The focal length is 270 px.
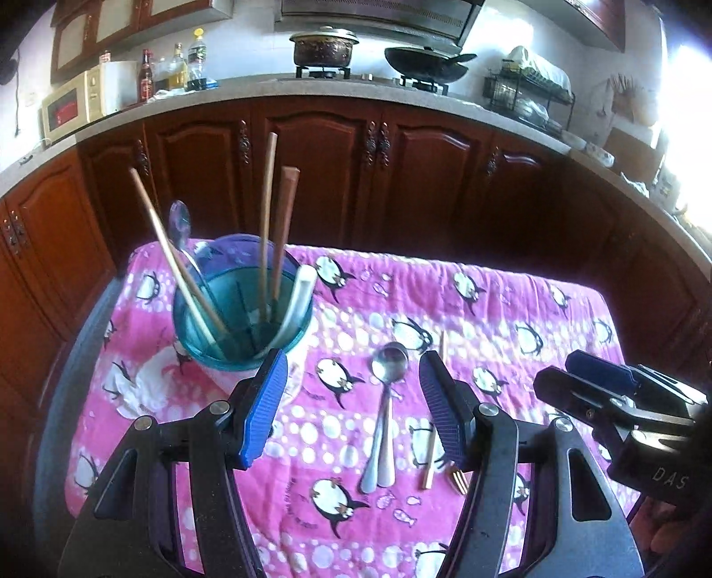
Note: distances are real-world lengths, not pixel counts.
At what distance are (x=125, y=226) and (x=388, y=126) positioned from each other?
3.597 ft

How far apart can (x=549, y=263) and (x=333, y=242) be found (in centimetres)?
91.2

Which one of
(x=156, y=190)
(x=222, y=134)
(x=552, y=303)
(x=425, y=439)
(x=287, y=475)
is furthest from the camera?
(x=156, y=190)

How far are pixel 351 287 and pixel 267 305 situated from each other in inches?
5.42

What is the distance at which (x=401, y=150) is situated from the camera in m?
0.79

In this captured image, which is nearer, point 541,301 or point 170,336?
point 170,336

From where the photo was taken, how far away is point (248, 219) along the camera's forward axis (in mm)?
916

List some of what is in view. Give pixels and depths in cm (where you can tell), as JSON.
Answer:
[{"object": "pink penguin cloth", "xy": [511, 311], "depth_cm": 36.1}, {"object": "microwave", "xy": [75, 107]}, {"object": "metal spoon", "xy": [385, 409], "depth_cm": 27.2}, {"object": "dish rack", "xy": [529, 89], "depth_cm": 83.9}, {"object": "teal-lined white cup", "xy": [242, 320], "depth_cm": 25.4}]

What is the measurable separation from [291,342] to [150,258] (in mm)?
328

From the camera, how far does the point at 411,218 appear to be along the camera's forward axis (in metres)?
0.96

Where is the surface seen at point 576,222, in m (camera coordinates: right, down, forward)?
(0.853, -0.261, 0.757)

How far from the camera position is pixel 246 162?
2.515 ft

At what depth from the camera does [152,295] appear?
0.32 metres

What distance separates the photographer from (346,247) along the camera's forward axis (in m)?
1.04

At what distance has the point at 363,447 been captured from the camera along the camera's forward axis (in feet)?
0.78

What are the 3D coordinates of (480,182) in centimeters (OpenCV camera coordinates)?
(46.6, -39.5, 86.3)

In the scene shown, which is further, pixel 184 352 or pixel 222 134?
pixel 222 134

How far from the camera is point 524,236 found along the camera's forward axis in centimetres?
102.9
